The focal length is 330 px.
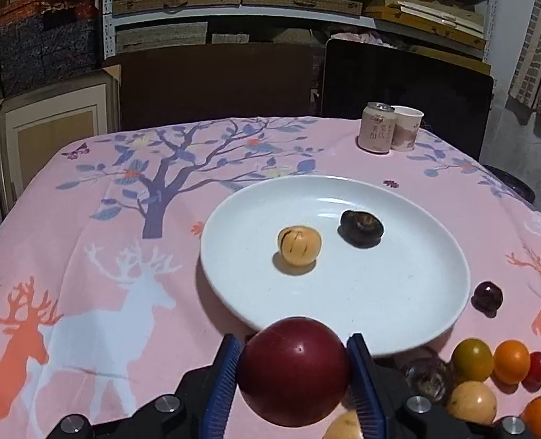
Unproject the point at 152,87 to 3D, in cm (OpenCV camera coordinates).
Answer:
(-49.7, -56.7, 122.7)

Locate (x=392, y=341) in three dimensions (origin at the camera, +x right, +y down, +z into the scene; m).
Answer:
(0.097, 0.095, 0.231)

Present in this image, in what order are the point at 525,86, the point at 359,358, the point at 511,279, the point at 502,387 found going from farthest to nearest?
the point at 525,86
the point at 511,279
the point at 502,387
the point at 359,358

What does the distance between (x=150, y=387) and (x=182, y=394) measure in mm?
143

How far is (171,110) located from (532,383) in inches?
55.66

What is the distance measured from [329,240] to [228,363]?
256 mm

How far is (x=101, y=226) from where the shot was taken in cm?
35.6

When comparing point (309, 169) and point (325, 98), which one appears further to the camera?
point (325, 98)

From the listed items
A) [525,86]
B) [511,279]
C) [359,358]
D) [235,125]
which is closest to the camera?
[359,358]

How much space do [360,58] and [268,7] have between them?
0.45 meters

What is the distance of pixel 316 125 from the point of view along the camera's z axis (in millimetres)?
680

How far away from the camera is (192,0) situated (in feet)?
3.58

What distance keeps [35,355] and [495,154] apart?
6.799 feet

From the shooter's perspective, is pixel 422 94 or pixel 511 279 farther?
pixel 422 94

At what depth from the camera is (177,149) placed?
564 mm

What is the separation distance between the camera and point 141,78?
1.20m

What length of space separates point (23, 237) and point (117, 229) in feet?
0.44

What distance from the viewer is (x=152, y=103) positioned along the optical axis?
4.106 ft

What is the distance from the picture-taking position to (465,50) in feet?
4.48

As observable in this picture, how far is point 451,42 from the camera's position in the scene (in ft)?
4.37

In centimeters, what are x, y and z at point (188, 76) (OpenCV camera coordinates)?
(-34.6, -60.7, 124.8)

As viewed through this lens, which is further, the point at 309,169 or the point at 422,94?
the point at 422,94

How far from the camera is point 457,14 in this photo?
4.086 feet
